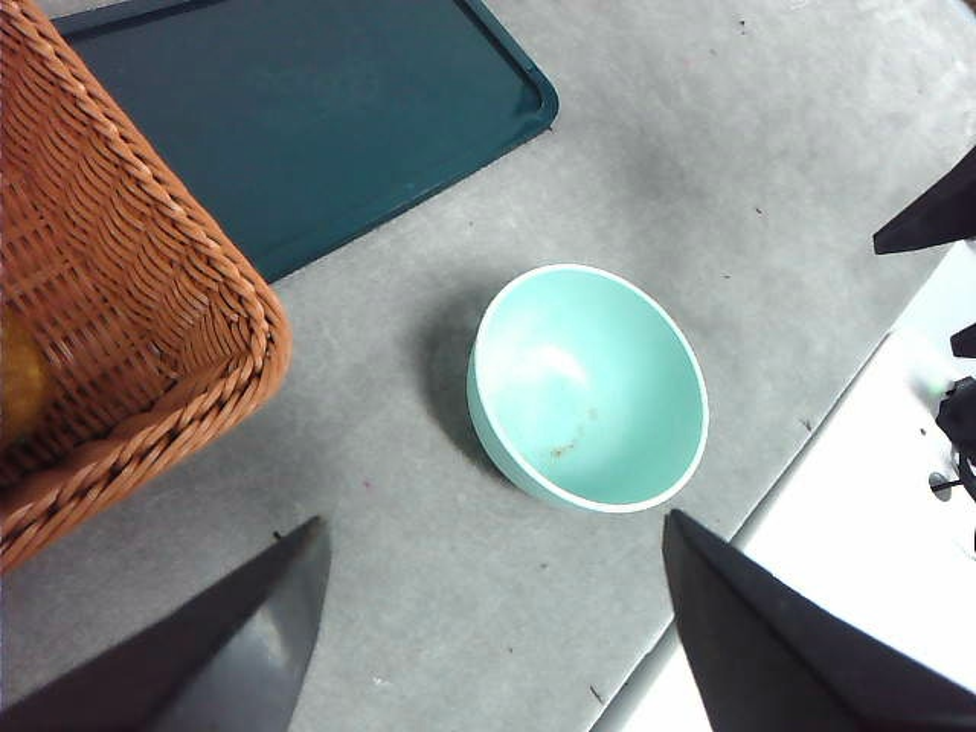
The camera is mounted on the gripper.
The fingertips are 7.5 inches off the tabletop.
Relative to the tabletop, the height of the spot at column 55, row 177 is 1.1 inches.
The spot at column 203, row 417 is 2.5 inches above the tabletop.
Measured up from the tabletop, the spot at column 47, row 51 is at 2.4 inches.
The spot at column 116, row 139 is 2.4 inches above the tabletop.
